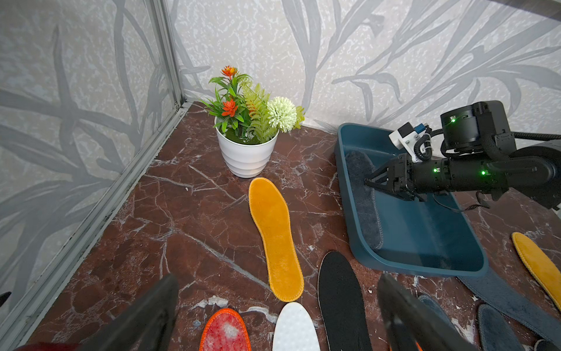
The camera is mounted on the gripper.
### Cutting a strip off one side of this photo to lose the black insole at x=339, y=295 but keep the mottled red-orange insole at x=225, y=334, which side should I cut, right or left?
right

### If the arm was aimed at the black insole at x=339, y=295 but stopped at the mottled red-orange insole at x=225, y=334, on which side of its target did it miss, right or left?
left

